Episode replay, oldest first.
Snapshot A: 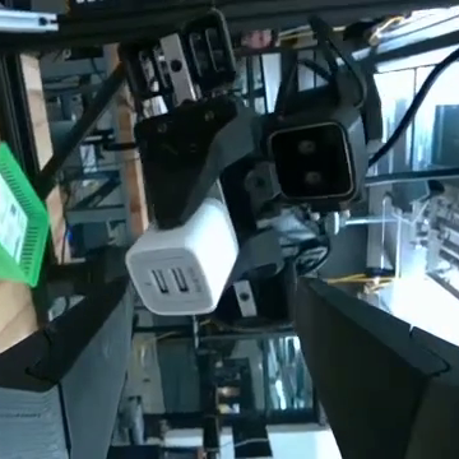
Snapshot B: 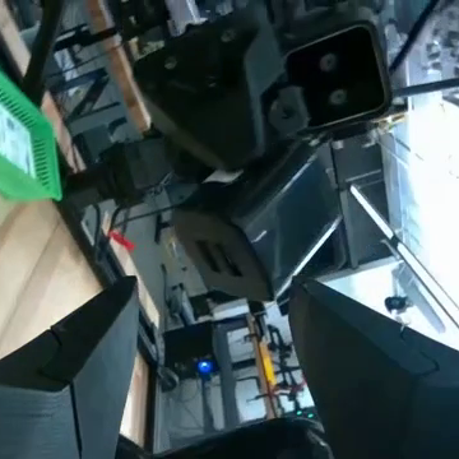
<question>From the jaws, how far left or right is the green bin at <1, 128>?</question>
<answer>Left by 207 millimeters.</answer>
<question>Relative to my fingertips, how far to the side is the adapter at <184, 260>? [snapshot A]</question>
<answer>Left by 10 millimeters.</answer>
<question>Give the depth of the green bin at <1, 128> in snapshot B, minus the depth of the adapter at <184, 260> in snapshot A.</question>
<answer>303 millimeters.</answer>
